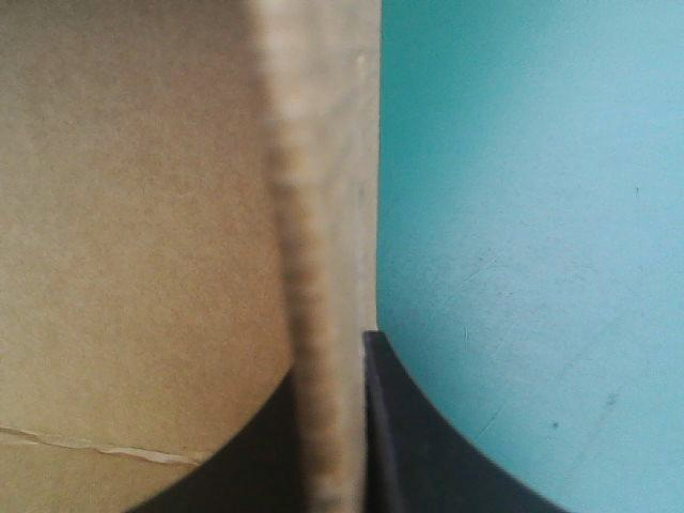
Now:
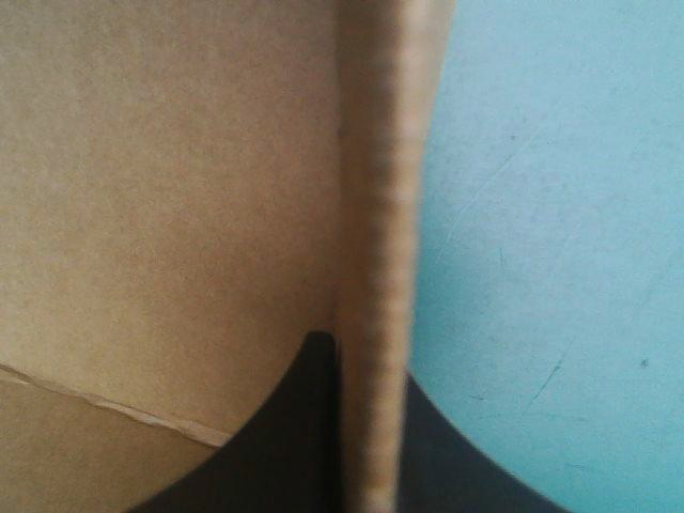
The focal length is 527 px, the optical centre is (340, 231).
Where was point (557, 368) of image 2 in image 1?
[493, 417]
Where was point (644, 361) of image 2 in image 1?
[556, 424]
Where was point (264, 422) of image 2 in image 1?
on the gripper
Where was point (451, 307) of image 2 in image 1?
[426, 362]
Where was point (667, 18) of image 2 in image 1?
[587, 202]
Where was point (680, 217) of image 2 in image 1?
[587, 326]
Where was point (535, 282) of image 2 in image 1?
[485, 354]
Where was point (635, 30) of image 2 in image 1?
[565, 207]
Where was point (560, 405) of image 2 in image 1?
[492, 446]
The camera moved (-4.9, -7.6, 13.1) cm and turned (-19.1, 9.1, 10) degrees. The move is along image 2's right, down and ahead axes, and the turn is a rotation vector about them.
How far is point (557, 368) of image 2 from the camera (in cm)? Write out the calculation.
In image 1: (493, 417)
Lens distortion: small
Corrected for the turn = (493, 417) rotated by (19.1, -9.1, -10) degrees = (413, 212)
Parallax in y = 212 - 368 = -156 px
Pixels from centre = 212 - 231 = -19 px
Depth = (focal length × move down - pixels from centre × move ahead) / parallax = (527 × (-7.6) - (-19) × 13.1) / (-156) = (-4005.2 - (-248.9)) / (-156) = -3756.3 / (-156) = 24.1 cm
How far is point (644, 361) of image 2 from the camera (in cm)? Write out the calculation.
In image 1: (556, 424)
Lens distortion: small
Corrected for the turn = (556, 424) rotated by (19.1, -9.1, -10) degrees = (468, 207)
Parallax in x = 468 - 644 = -176 px
Pixels from centre = 468 - 340 = 128 px
Depth = (focal length × move right - pixels from centre × move ahead) / parallax = (527 × (-4.9) - 128 × 13.1) / (-176) = (-2582.3 - 1676.8) / (-176) = -4259.1 / (-176) = 24.2 cm
